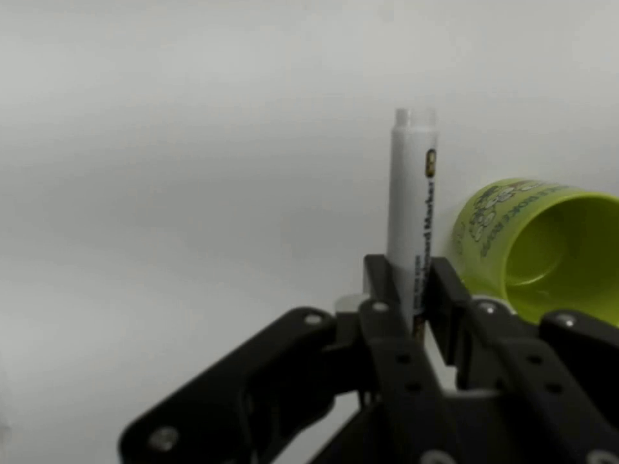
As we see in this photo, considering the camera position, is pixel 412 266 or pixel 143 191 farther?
pixel 143 191

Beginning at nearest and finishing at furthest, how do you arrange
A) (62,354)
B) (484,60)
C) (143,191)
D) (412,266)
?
(412,266) < (484,60) < (143,191) < (62,354)

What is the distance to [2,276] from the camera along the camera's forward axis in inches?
14.22

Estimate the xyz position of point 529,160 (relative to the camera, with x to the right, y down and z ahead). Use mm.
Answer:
(157, -51, 333)

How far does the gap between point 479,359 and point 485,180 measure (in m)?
0.25

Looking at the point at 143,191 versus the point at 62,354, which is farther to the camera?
the point at 62,354

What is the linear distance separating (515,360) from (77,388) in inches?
14.78

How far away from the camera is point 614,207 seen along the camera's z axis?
25.5cm

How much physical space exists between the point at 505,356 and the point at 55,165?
339 millimetres

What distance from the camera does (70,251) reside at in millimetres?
356

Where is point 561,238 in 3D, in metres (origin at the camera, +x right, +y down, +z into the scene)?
(0.172, 0.004, 0.317)

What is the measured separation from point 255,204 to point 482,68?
184 millimetres

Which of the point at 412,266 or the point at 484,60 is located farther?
the point at 484,60

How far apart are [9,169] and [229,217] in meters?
0.16

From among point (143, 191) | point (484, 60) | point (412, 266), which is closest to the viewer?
point (412, 266)

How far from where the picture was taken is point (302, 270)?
354 mm

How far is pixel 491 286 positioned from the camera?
269 mm

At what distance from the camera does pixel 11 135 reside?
1.113 ft

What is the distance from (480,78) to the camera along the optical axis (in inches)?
12.71

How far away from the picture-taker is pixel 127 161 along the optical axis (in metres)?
0.34

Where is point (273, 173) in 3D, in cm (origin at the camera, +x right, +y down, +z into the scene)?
(-2.5, -4.2, 34.0)

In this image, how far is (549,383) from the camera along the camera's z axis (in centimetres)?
8.9

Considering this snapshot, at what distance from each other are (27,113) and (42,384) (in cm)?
20.8
